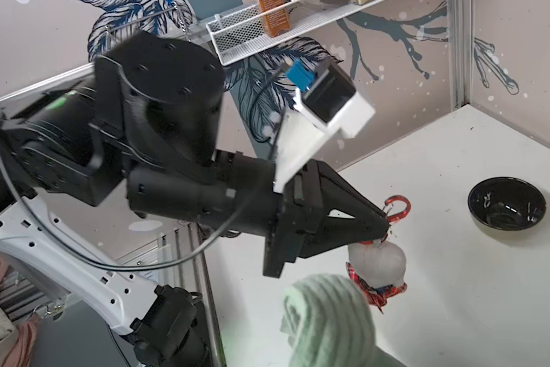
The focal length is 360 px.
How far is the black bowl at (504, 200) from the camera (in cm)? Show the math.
Physical size ≈ 8.5 cm
Opposite edges: (507, 177), (507, 230)
Size in the image = 230 − 177 = 53 px
Depth = focal length × physical size / size in the image = 360 × 8.5 / 53 = 57.7 cm
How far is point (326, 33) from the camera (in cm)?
76.3
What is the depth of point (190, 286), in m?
0.702
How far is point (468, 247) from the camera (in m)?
0.615
